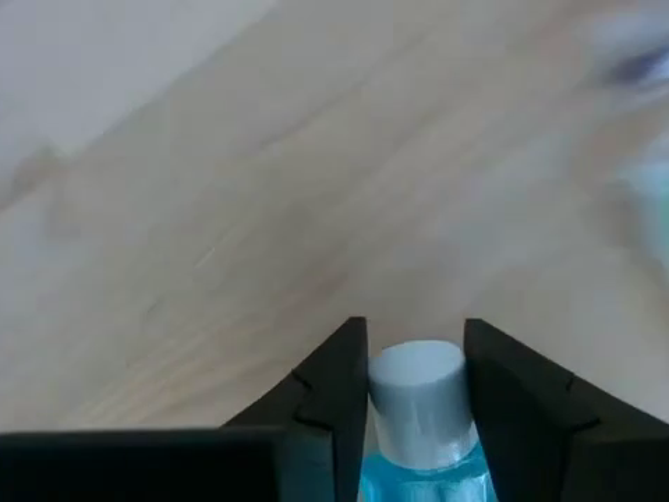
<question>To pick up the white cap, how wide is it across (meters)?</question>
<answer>0.019</answer>
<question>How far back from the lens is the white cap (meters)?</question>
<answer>0.091</answer>
